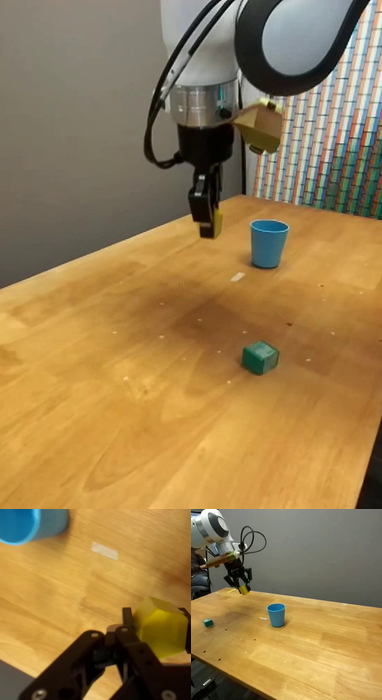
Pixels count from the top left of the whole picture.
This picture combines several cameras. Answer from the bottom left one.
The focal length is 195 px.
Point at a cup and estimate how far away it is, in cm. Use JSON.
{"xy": [53, 521], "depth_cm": 25.1}
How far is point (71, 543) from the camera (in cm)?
29.4
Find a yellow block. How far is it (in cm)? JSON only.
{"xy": [166, 631], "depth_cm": 14.0}
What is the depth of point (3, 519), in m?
0.250
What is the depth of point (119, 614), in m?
0.311
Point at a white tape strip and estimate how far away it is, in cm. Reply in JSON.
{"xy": [104, 550], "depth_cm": 28.5}
